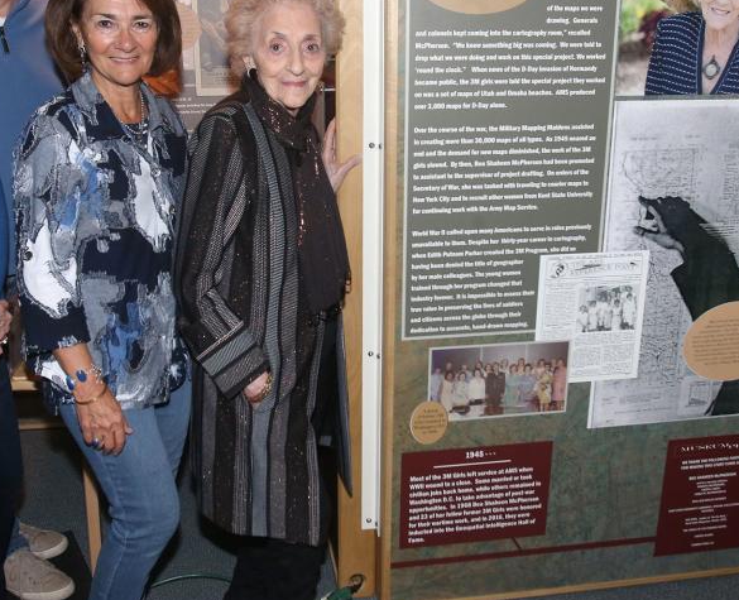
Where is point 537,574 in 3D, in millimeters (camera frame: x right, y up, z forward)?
(486, -796, 2415)

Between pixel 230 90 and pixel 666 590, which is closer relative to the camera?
pixel 666 590

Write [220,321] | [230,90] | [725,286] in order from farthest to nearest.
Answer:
1. [230,90]
2. [725,286]
3. [220,321]

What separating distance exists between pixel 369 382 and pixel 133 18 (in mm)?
1107

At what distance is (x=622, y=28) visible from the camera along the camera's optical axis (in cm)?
192

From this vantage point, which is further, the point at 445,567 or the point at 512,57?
the point at 445,567

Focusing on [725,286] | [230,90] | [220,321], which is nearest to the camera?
[220,321]

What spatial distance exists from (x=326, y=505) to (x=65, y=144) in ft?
3.27

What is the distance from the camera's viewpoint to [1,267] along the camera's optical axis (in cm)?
179

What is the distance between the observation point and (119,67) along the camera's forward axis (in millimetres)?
1574

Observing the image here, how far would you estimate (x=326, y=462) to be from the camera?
92.9 inches

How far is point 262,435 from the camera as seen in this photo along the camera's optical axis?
1763mm

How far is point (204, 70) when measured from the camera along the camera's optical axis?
9.62 feet

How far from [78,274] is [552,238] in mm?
1163

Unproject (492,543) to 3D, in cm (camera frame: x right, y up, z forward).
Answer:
(34, -69, 234)

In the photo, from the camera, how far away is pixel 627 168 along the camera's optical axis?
204 centimetres

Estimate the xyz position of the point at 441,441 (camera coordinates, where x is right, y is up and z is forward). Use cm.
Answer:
(19, -38, 221)

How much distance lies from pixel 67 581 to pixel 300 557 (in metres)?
0.95

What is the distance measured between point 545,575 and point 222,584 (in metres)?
0.97

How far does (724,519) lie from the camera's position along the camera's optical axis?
2.48m

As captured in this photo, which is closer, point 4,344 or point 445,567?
point 4,344

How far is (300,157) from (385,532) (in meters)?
1.13

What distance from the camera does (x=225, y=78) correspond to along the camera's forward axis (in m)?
2.93
